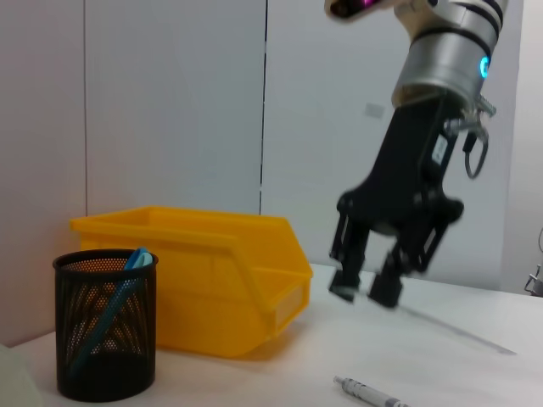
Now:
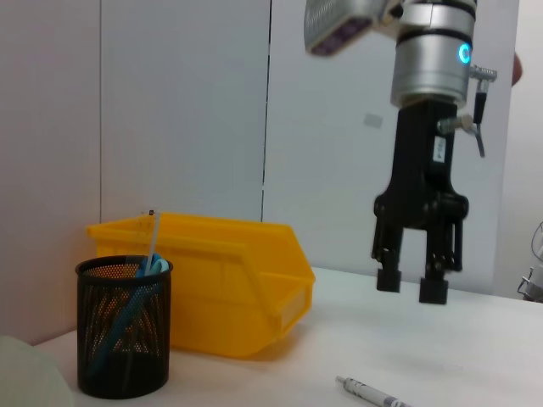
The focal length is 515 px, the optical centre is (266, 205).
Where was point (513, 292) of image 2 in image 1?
[520, 290]
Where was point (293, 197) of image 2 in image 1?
[292, 192]
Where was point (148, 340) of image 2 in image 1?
[132, 339]
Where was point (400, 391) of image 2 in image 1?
[402, 391]
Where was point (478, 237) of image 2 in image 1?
[483, 231]
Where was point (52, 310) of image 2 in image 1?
[34, 309]
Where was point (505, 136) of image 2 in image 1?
[511, 125]
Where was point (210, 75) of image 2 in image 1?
[203, 64]
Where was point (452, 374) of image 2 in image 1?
[458, 373]
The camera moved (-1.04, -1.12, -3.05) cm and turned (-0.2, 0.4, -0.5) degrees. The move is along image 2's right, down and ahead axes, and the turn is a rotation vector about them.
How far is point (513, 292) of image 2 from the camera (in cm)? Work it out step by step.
Match in image 1: (520, 290)
Lens distortion: small
With the camera's turn undone = (520, 290) rotated by (0.2, -0.4, 0.5) degrees = (515, 290)
Parallax in x = 515 - 513 = 2 px, too small to triangulate
Depth by eye ≈ 226.1 cm
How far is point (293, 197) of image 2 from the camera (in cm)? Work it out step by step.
Match in image 1: (292, 192)
Lens distortion: small
With the camera's turn undone = (292, 192) rotated by (0.2, -0.4, 0.5) degrees = (289, 190)
Parallax in y = 190 - 197 = -7 px, too small to triangulate
Depth by eye ≈ 94.4 cm
